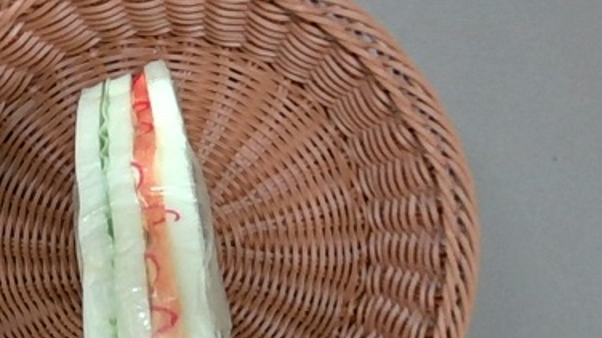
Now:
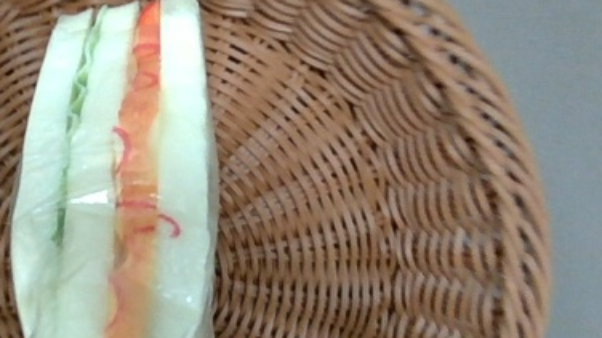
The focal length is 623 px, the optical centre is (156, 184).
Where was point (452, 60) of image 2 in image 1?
[394, 72]
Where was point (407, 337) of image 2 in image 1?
[381, 282]
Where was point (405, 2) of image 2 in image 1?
[358, 33]
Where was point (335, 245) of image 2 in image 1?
[321, 216]
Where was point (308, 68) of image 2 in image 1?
[290, 81]
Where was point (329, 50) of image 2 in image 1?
[304, 68]
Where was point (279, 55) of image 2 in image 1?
[267, 73]
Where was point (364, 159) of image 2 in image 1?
[338, 148]
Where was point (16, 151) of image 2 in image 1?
[68, 163]
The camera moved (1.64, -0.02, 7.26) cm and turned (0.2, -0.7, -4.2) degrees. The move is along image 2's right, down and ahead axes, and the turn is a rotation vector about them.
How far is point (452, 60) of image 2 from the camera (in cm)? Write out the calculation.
Match in image 1: (394, 72)
Lens distortion: small
Corrected for the turn = (394, 72) rotated by (-0.2, 0.7, 4.2) degrees = (410, 92)
Parallax in x = 410 - 452 = -42 px
Pixels from centre = 410 - 156 = 254 px
Depth = (focal length * move right - pixels from centre * move ahead) / parallax = (623 * 1.64 - 254 * 7.26) / (-42) = (1021.72 - 1844.04) / (-42) = -822.32 / (-42) = 19.6 cm
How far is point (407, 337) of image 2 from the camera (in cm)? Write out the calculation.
Match in image 1: (381, 282)
Lens distortion: small
Corrected for the turn = (381, 282) rotated by (-0.2, 0.7, 4.2) degrees = (382, 301)
Parallax in y = 301 - 337 = -36 px
Pixels from centre = 301 - 184 = 117 px
Depth = (focal length * move down - pixels from centre * move ahead) / parallax = (623 * (-0.02) - 117 * 7.26) / (-36) = (-12.46 - 849.42) / (-36) = -861.88 / (-36) = 23.9 cm
